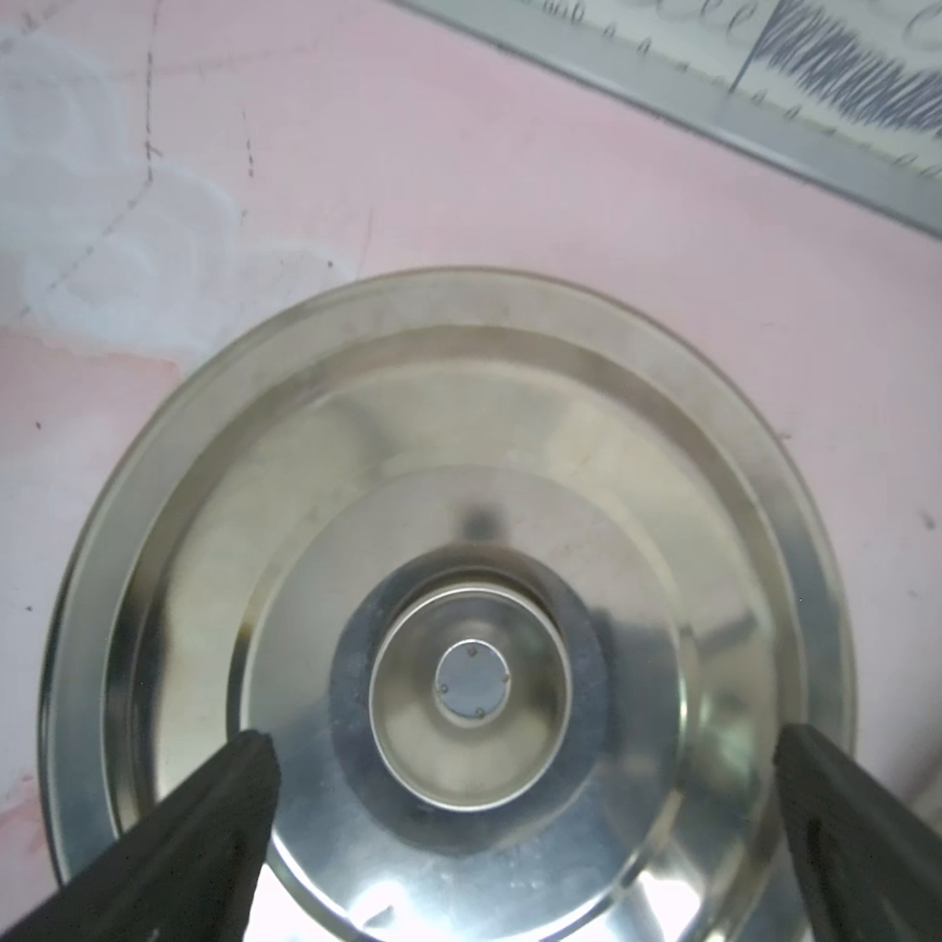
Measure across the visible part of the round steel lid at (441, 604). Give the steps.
Physical span ≈ 26.3 cm
Edges: (60, 604), (842, 604)
Apparent span = 842 - 60 = 782 px
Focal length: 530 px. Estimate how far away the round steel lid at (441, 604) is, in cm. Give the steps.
Distance from the camera = focal length × physical span / apparent span = 530 × 26.3 / 782 = 17.8 cm
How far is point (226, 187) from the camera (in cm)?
19.2
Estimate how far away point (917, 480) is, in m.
0.20
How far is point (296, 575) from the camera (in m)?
0.17
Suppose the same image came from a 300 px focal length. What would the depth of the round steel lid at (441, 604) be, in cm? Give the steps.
Distance from the camera = focal length × physical span / apparent span = 300 × 26.3 / 782 = 10.1 cm
